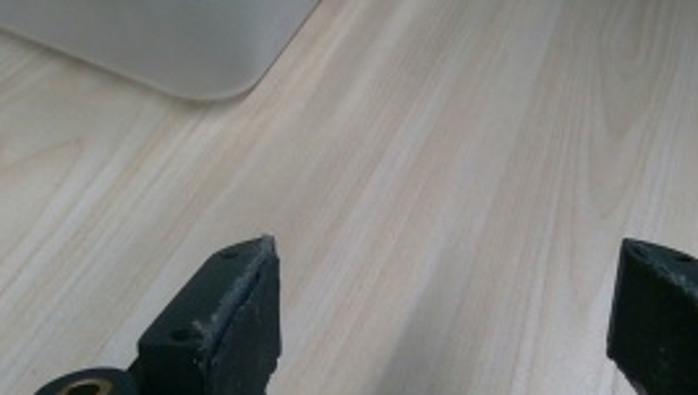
What's the z-distance of pixel column 545, row 341 from the camera in millimeters? Roughly is fine. Format: JSON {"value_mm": 163}
What's the spatial distance between pixel column 61, row 111 and pixel column 158, row 338 in millimeters? Roughly is fine. Format: JSON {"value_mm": 154}
Check which of pixel column 503, row 383 and pixel column 61, row 111 is farther from the camera. Format: JSON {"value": "pixel column 61, row 111"}
How much is the distance from pixel column 503, row 383 to pixel column 550, row 69 in millimeters? Roughly is fine. Format: JSON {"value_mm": 141}
Distance of pixel column 550, row 69 from the lens in millimeters? Roughly is fine. Format: JSON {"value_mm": 237}
